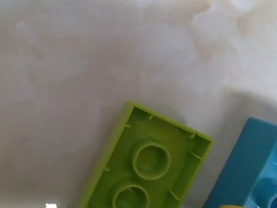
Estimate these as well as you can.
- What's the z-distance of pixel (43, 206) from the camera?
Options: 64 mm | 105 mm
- 105 mm
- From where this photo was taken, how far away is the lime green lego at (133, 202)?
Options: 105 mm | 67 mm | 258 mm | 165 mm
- 105 mm
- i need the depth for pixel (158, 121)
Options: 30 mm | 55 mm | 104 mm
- 104 mm
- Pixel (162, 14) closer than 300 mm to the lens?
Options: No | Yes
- Yes
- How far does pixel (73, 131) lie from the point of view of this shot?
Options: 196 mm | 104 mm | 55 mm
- 104 mm
